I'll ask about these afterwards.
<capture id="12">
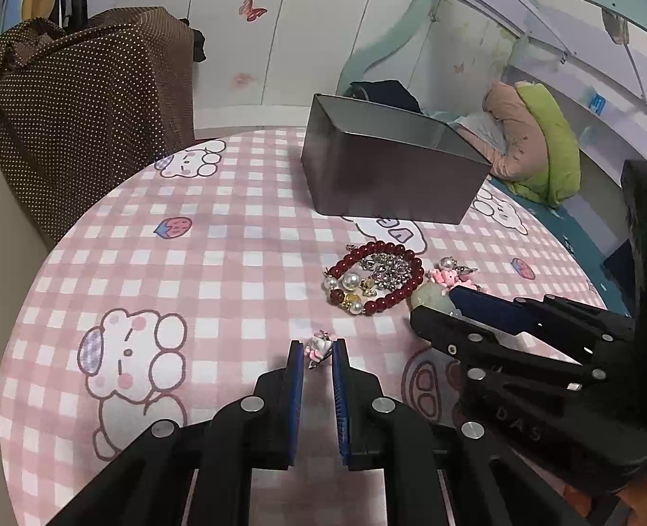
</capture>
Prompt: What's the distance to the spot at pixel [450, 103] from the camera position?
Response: Approximately 1577 millimeters.

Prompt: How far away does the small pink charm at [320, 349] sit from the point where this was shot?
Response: Somewhere near 137 millimeters.

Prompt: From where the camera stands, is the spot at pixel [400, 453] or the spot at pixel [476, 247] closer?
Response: The spot at pixel [400, 453] sits closer.

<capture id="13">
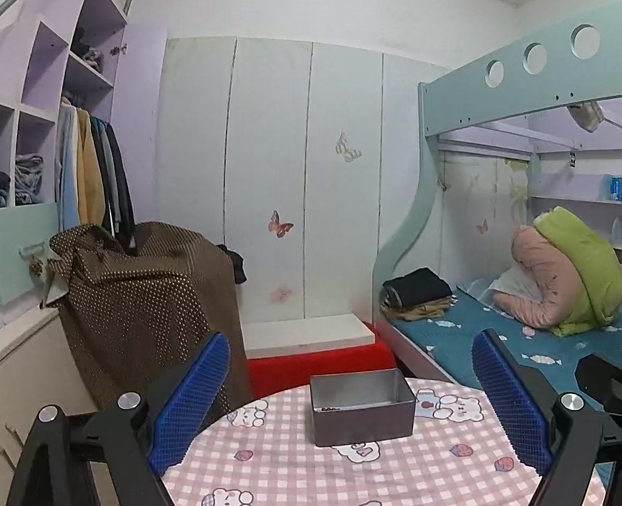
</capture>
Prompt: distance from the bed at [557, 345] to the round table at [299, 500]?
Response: It comes to 1334 millimeters.

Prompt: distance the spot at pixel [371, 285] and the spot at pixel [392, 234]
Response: approx 309 millimeters

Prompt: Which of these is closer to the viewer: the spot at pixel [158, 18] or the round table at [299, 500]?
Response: Looks like the round table at [299, 500].

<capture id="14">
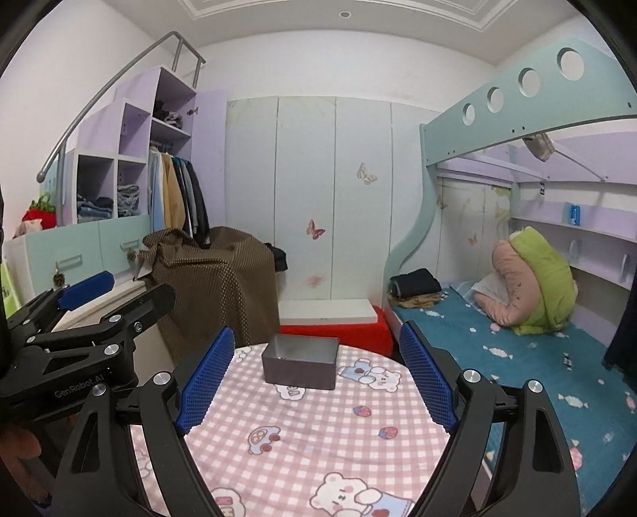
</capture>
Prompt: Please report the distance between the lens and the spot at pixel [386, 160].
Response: The depth is 1562 millimeters.

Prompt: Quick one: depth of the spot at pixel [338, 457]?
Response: Somewhere near 278 millimeters.

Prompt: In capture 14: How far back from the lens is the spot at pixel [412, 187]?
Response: 1596 millimeters, roughly.

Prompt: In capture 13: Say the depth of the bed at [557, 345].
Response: About 1092 millimeters from the camera.

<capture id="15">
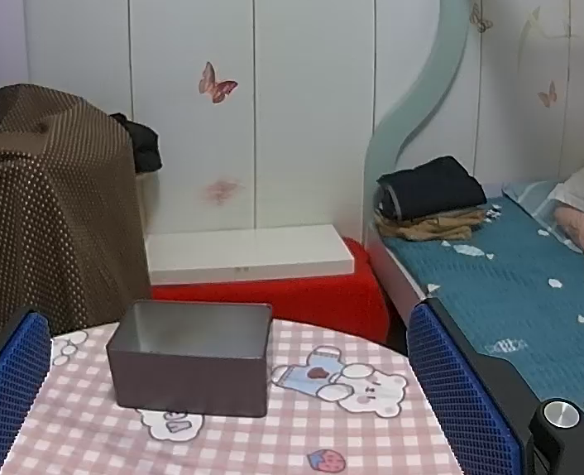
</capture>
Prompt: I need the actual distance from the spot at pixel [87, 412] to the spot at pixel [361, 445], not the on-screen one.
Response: I'd say 254 millimeters.

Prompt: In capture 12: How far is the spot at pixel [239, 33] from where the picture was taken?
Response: 973 millimeters or so.

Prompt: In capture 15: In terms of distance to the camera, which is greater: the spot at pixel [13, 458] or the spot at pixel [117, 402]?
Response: I think the spot at pixel [117, 402].

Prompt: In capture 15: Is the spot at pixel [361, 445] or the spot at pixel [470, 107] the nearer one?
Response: That's the spot at pixel [361, 445].

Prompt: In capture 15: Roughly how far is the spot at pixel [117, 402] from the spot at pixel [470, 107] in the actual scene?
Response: About 1624 millimeters, straight-line.

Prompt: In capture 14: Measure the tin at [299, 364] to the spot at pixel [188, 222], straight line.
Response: approx 1227 millimeters

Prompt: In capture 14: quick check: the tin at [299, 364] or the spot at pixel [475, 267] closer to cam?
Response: The tin at [299, 364].

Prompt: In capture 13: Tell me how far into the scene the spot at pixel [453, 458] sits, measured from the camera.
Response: Looks like 355 millimeters.

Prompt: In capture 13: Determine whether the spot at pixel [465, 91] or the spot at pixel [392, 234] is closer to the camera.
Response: The spot at pixel [465, 91], by the look of it.

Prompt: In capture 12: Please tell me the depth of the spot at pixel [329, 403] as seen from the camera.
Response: Maybe 126 millimeters.

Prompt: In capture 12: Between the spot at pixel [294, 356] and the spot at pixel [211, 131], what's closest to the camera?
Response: The spot at pixel [294, 356] is closer to the camera.

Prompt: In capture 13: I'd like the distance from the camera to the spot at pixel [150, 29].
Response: Around 1245 millimeters.

